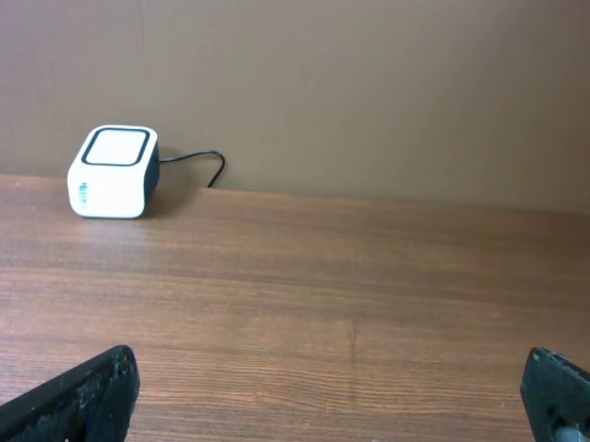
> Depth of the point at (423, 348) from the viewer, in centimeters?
Approximately 34.7cm.
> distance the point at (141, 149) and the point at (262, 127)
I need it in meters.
Approximately 0.171m.
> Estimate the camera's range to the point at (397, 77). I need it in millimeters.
Approximately 565mm.
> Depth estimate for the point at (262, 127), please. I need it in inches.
Approximately 23.9in.
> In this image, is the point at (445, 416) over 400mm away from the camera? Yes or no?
No.
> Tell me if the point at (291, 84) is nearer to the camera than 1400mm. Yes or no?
Yes.
